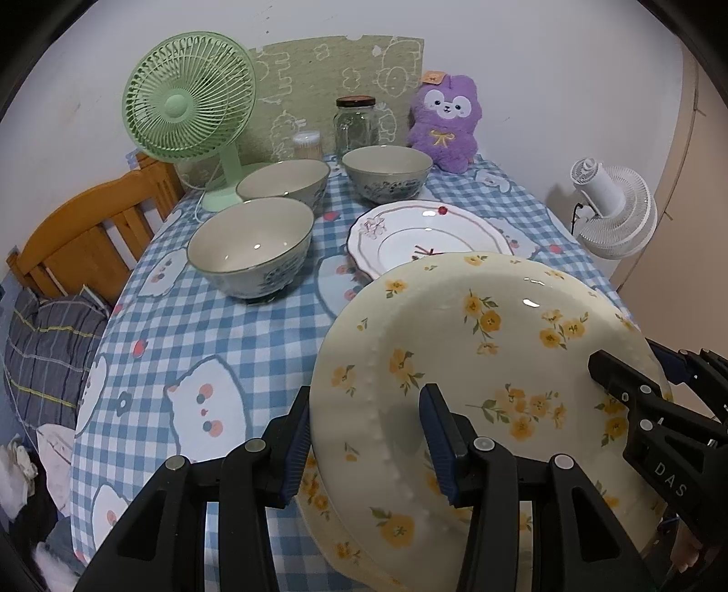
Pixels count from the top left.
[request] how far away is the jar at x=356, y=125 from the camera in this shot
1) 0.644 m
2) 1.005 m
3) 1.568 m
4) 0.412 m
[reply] 4) 0.412 m
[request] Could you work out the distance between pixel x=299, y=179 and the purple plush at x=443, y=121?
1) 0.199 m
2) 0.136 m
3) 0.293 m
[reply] 3) 0.293 m
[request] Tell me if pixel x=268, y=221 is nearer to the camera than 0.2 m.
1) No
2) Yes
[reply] 1) No
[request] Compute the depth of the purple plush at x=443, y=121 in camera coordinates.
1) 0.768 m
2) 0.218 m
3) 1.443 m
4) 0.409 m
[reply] 4) 0.409 m
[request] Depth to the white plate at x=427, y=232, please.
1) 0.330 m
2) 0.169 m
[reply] 1) 0.330 m
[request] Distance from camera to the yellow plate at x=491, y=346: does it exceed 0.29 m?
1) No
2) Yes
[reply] 1) No
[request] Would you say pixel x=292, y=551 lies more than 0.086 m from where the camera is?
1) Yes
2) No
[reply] 1) Yes
